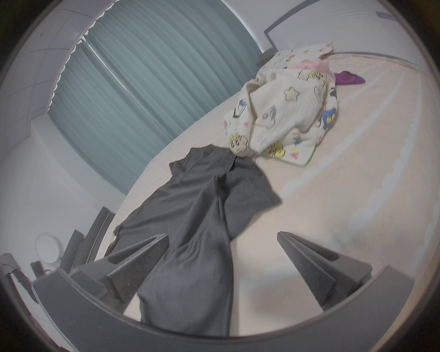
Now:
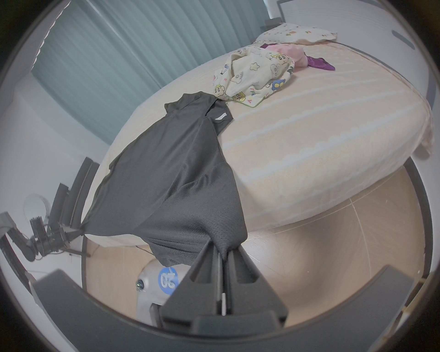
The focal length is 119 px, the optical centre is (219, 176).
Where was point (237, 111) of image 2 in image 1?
[279, 178]
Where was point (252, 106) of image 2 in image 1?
[301, 164]
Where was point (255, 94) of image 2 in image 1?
[302, 142]
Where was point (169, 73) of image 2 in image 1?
[178, 125]
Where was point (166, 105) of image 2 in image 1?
[171, 165]
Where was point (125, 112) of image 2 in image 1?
[140, 164]
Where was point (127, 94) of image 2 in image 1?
[141, 147]
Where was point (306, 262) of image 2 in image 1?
out of view
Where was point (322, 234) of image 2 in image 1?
out of view
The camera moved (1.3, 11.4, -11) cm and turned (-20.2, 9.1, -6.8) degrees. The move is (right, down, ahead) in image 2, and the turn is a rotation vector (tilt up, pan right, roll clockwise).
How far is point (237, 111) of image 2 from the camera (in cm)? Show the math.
Same point in image 1: (279, 178)
Lens distortion: too large to triangulate
Estimated depth ~ 26.4 cm
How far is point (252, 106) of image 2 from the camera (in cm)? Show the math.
Same point in image 1: (301, 164)
Lens distortion: too large to triangulate
Estimated depth ~ 25.4 cm
